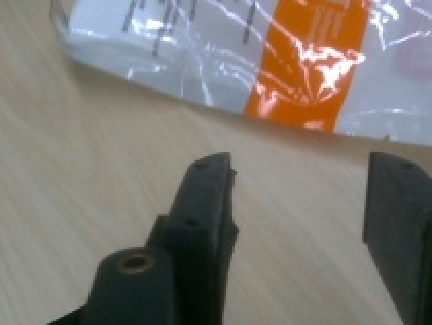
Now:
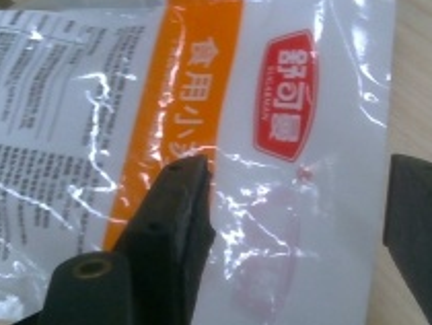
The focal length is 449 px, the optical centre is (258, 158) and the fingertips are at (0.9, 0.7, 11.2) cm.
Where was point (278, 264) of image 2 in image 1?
out of view
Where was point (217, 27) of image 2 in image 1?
out of view
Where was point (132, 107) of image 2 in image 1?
out of view
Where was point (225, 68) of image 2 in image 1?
out of view
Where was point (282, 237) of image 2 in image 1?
out of view
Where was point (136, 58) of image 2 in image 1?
out of view
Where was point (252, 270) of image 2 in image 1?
[412, 47]
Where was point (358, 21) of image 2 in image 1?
out of view
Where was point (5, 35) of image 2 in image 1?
out of view
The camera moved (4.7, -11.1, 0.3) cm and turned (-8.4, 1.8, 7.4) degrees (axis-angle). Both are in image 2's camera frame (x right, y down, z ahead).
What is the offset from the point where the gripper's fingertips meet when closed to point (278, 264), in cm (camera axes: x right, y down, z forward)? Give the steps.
In image 1: out of view, so can't triangulate
Estimated depth ≈ 15.9 cm
Right of the camera = (x - centre x) * depth / focal length = (278 - 258) * 15.9 / 449 = 0.7 cm
Down from the camera = (y - centre y) * depth / focal length = (264 - 158) * 15.9 / 449 = 3.8 cm
From the fingertips = (right, down, depth) - fingertips = (0.7, 3.8, 15.9) - (0.9, 0.7, 11.2) = (-0.2, 3.1, 4.7) cm
Between the fingers? no
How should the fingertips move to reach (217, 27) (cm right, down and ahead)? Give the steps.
In image 1: out of view, so can't triangulate
Estimated depth ≈ 17.5 cm
Right of the camera = (x - centre x) * depth / focal length = (217 - 258) * 17.5 / 449 = -1.6 cm
Down from the camera = (y - centre y) * depth / focal length = (27 - 158) * 17.5 / 449 = -5.1 cm
From the fingertips = (right, down, depth) - fingertips = (-1.6, -5.1, 17.5) - (0.9, 0.7, 11.2) = (-2.5, -5.8, 6.3) cm
Between the fingers? no
